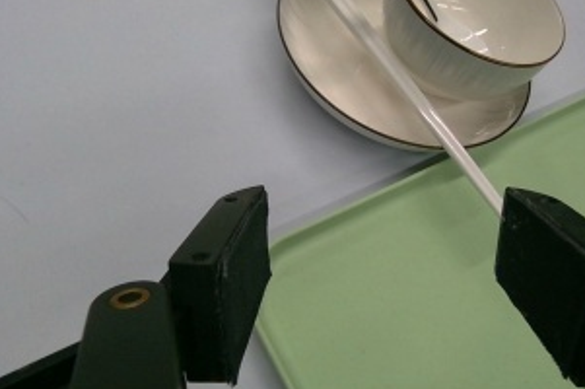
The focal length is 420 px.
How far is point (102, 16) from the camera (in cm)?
27.0
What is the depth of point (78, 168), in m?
0.224
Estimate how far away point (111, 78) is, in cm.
25.2
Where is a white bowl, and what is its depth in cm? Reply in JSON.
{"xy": [475, 30], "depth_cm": 30.0}
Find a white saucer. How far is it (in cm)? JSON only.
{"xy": [346, 82], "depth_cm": 28.5}
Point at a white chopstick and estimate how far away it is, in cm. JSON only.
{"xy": [383, 51], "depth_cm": 26.1}
